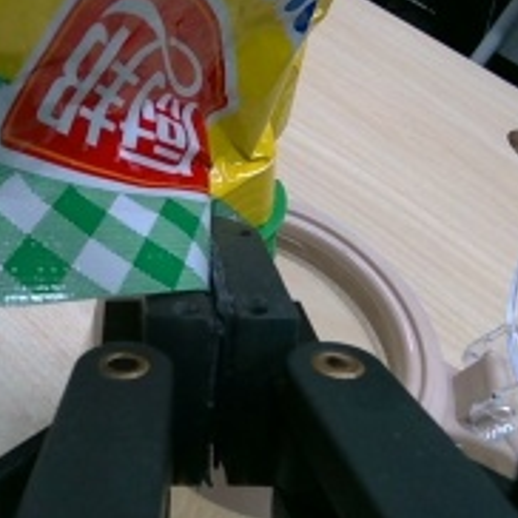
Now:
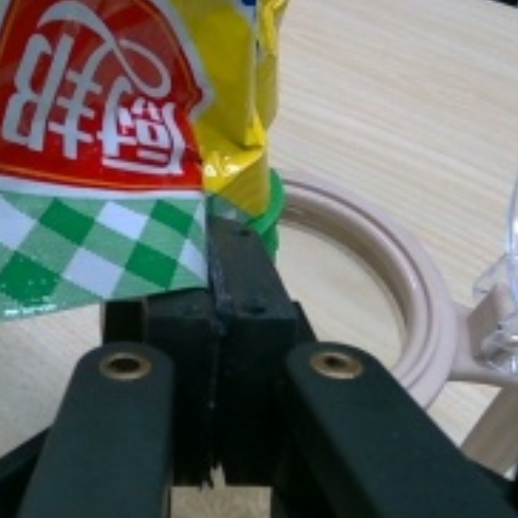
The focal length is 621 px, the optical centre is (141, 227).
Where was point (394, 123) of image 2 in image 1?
[365, 160]
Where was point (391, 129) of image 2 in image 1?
[362, 165]
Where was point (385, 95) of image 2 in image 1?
[359, 131]
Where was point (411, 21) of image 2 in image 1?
[389, 62]
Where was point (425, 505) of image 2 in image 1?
on the gripper
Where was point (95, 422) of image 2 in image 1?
on the gripper
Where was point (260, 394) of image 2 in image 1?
on the gripper
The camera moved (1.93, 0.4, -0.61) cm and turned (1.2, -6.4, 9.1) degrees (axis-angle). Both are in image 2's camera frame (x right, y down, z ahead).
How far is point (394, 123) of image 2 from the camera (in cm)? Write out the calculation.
Same point in image 1: (365, 160)
Lens distortion: small
Without the rotation = (365, 160) rotated by (-1.2, 6.4, -9.1) degrees = (433, 128)
Disparity in x = 433 - 394 = 39 px
Pixels from centre = 433 - 141 = 292 px
Depth = (focal length · move right - pixels from centre · move ahead) / disparity = (621 · 1.93 - 292 · (-0.61)) / 39 = (1198.53 - (-178.12)) / 39 = 1376.65 / 39 = 35.3 cm
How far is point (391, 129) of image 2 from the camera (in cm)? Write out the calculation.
Same point in image 1: (362, 165)
Lens distortion: small
Without the rotation = (362, 165) rotated by (-1.2, 6.4, -9.1) degrees = (430, 134)
Disparity in x = 430 - 391 = 39 px
Pixels from centre = 430 - 141 = 289 px
Depth = (focal length · move right - pixels from centre · move ahead) / disparity = (621 · 1.93 - 289 · (-0.61)) / 39 = (1198.53 - (-176.29)) / 39 = 1374.82 / 39 = 35.3 cm
